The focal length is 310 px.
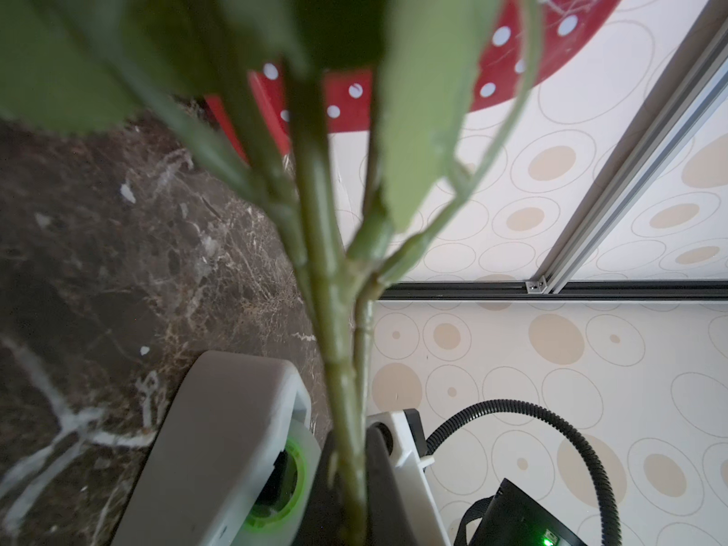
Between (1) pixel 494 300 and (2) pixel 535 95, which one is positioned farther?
(1) pixel 494 300

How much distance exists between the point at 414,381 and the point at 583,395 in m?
0.320

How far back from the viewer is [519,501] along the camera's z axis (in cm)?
22.1

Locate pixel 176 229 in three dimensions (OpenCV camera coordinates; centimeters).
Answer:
(-8.6, -1.9, 13.7)

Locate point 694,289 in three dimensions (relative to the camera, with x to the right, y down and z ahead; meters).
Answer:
(0.685, 0.031, 0.666)

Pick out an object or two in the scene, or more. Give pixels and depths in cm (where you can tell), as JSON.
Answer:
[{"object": "stems", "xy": [338, 330]}, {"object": "grey tape dispenser", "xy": [224, 440], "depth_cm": 12.1}]

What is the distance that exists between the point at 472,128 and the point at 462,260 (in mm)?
296

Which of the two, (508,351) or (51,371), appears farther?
(508,351)

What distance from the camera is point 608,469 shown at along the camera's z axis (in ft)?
1.807

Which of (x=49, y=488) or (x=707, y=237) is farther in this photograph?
(x=707, y=237)

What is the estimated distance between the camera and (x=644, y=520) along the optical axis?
51.4 cm

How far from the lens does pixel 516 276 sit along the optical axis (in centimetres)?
68.9

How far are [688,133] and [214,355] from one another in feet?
1.705

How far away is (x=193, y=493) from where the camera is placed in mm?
110

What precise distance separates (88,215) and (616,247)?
29.47 inches

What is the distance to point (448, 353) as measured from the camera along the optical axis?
2.209ft

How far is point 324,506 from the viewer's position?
0.213 feet

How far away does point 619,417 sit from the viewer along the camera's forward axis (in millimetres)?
587
